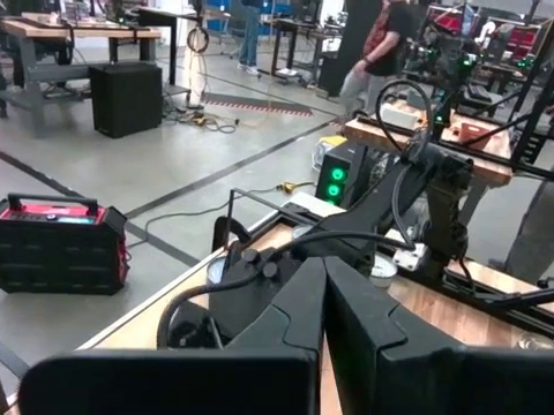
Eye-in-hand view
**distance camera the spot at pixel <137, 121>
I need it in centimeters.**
approximately 344.9 cm

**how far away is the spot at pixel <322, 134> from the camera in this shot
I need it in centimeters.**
approximately 436.4 cm

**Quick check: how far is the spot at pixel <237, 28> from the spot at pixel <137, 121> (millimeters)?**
approximately 3193 mm

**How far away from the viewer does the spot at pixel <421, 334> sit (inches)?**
approximately 2.4 in

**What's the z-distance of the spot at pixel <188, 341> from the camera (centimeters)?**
approximately 34.0 cm

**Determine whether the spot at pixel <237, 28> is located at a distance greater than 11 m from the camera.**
no

